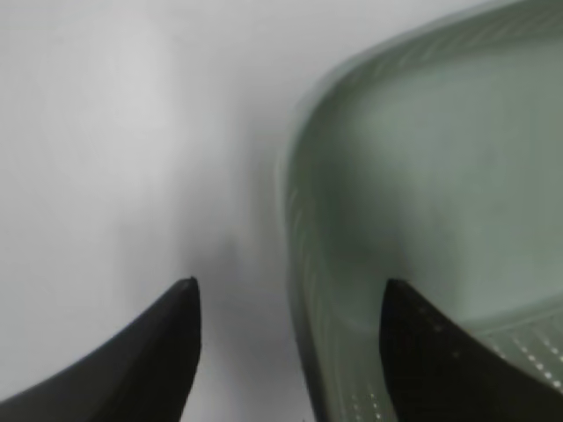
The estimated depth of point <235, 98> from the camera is 179 millimeters.
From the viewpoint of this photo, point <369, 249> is 190 millimeters away.
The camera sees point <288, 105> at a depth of 182 millimeters.
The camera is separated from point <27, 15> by 168 millimeters.
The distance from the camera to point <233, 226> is 189 millimeters.
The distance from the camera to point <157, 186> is 183 millimeters.
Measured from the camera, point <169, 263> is 190 millimeters away.
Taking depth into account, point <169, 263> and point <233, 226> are 33 millimeters apart.
